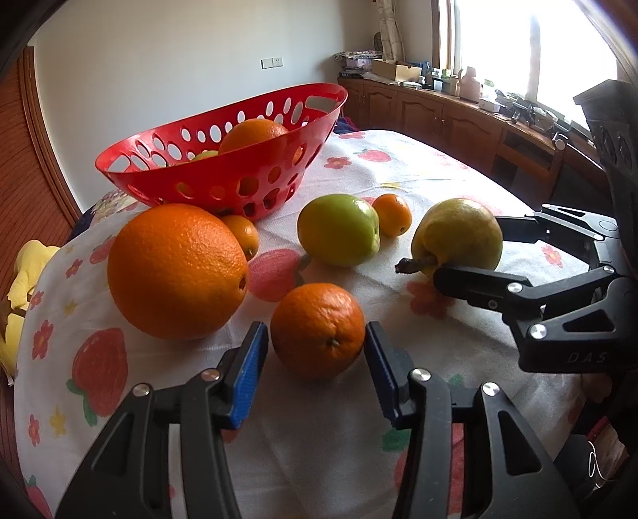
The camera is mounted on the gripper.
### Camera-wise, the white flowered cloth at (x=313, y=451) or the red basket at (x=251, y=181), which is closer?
It's the white flowered cloth.

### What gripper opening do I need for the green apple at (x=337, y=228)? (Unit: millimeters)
51 millimeters or so.

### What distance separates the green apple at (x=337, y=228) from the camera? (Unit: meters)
The camera is 0.142 meters from the green apple at (x=337, y=228).

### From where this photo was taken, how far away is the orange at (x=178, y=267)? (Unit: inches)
About 3.7 inches from the camera.

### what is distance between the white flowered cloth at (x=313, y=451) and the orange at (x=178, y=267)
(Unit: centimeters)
Straight line: 10.5 centimeters.

